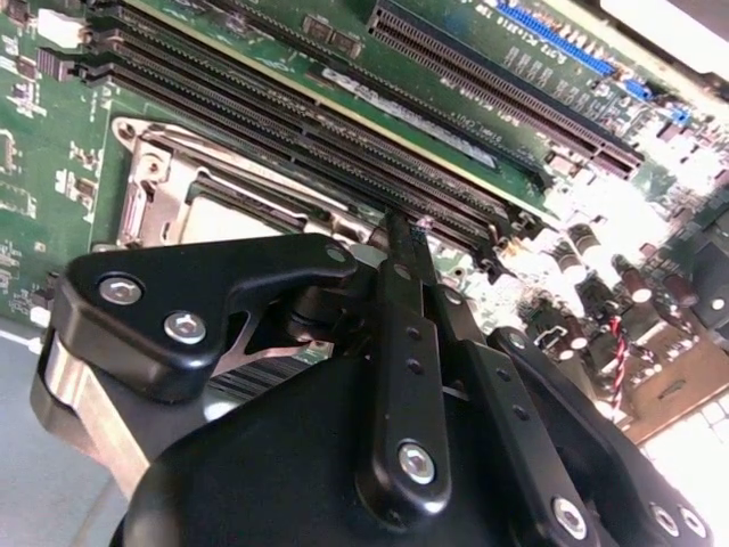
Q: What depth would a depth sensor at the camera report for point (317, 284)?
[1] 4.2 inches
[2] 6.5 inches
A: [1] 4.2 inches
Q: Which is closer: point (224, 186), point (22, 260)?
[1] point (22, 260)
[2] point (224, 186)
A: [2] point (224, 186)
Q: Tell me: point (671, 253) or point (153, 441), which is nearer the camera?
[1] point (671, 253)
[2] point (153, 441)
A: [2] point (153, 441)
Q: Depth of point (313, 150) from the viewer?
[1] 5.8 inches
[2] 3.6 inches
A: [1] 5.8 inches
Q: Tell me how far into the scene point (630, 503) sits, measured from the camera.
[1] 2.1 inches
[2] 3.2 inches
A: [2] 3.2 inches
